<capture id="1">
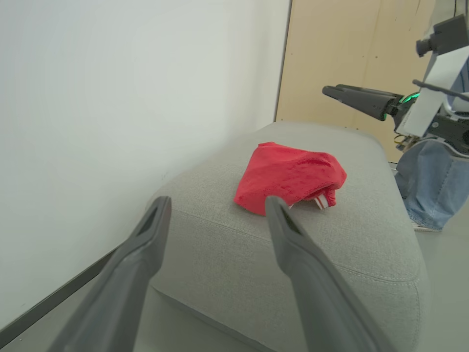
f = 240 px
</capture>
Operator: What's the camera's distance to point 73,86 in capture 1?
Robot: The camera is 0.548 m from point 73,86 in capture 1.
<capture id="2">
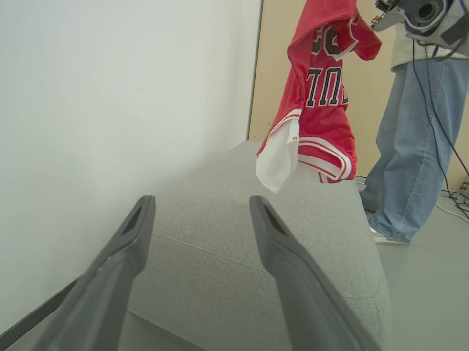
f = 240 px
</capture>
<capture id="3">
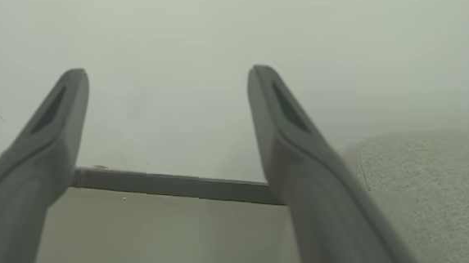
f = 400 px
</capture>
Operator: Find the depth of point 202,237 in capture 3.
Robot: Around 0.737 m.
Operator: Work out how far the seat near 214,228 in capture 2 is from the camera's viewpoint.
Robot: That's 0.486 m.
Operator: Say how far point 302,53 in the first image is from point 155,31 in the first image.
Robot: Around 1.335 m, point to point.
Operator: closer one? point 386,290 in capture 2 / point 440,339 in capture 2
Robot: Point 386,290 in capture 2 is nearer.
